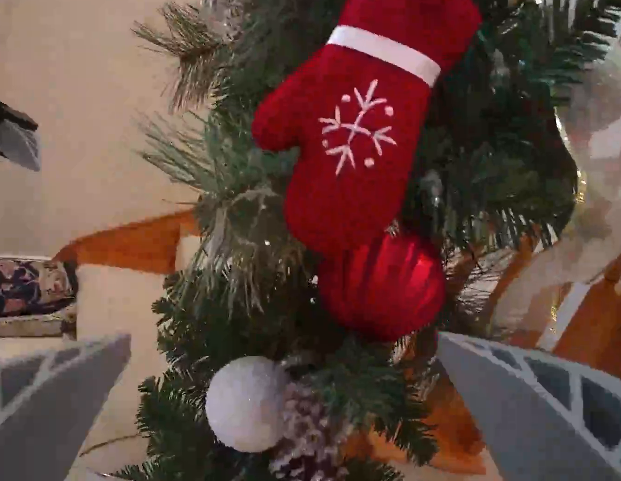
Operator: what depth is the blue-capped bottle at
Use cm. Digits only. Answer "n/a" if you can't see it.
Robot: n/a
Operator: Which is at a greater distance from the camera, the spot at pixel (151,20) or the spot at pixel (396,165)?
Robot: spot at pixel (151,20)
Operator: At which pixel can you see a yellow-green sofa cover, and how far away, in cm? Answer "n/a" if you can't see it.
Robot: n/a
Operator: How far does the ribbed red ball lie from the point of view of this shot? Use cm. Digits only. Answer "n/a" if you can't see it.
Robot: 25.1
